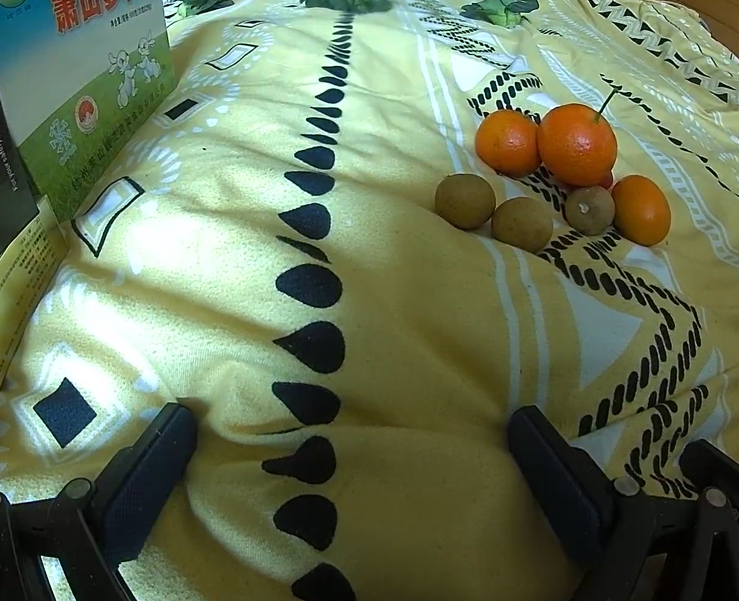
Is the spot at <154, 436> out past 15 centimeters from the camera?
=> no
is the spot at <306, 104> more distant from the lens than the spot at <40, 293>
=> yes
How far would I have to move to get from the spot at <154, 436> to the spot at <281, 52> in a straight line?
=> 26.9 centimeters
So how far away from us is the spot at <98, 260> in this picture?
=> 11.6 centimeters
What's the camera's distance to the spot at <538, 355>?
=> 10.6 centimeters
How much distance separates the camera from the spot at <281, 52>?
=> 22.9 centimeters
If I'm looking through this camera, how far away is the spot at <221, 314>?
=> 9.9 centimeters
